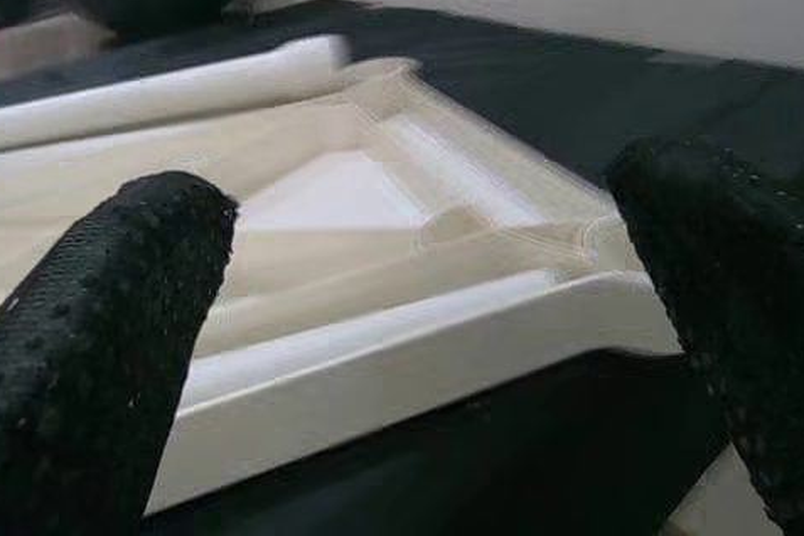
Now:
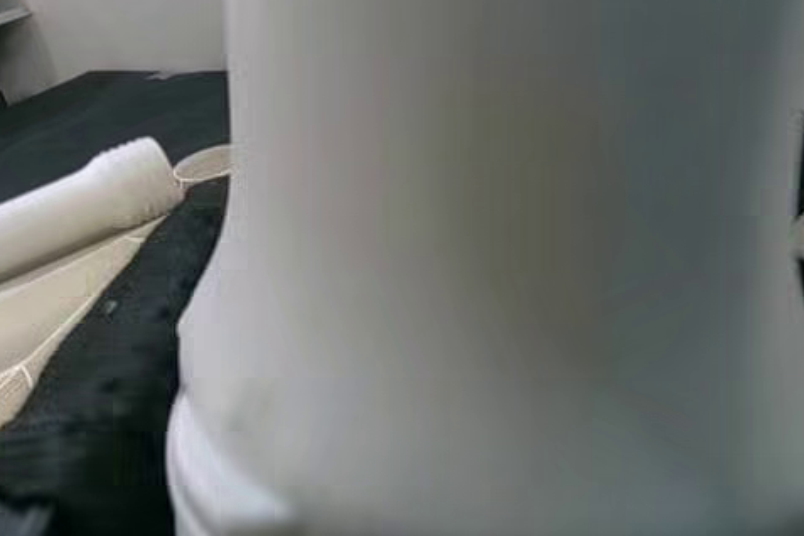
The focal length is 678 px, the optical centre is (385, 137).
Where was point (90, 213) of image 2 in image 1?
[272, 80]
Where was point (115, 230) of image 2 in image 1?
[287, 98]
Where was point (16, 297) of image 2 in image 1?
[211, 125]
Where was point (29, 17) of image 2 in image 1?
out of view
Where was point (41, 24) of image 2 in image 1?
out of view
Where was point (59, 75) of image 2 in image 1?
out of view
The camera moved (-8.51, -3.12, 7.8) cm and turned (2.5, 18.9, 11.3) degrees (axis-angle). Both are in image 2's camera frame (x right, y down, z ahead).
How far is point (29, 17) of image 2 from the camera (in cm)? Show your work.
In image 1: out of view, so can't triangulate
Depth ≈ 96.2 cm
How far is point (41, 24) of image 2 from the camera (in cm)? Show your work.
In image 1: out of view, so can't triangulate
Depth ≈ 96.1 cm
